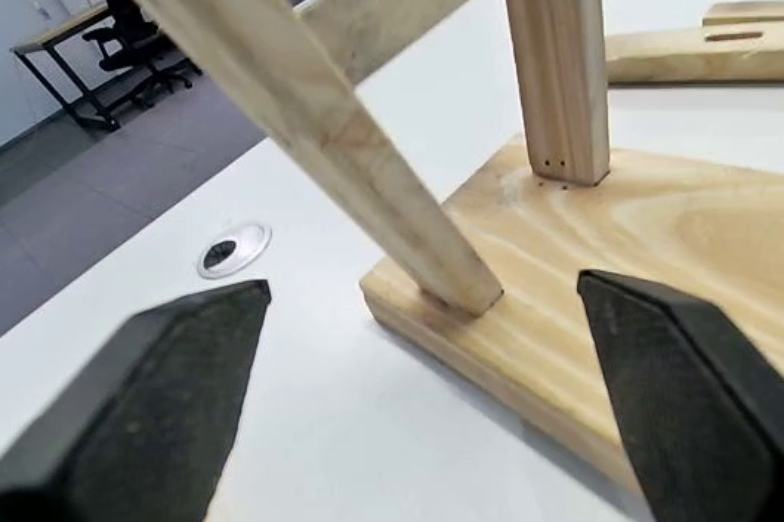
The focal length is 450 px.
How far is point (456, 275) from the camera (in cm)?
17.5
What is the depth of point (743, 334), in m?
0.062
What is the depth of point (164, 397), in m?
0.063
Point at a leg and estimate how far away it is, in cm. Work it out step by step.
Location: (555, 3)
Edge pixels: (514, 41), (602, 36)
Apparent span = √((602 - 514)² + (41 - 36)²) = 88 px
Physical span ≈ 3.6 cm
Distance = focal length × physical span / apparent span = 450 × 3.6 / 88 = 18.4 cm
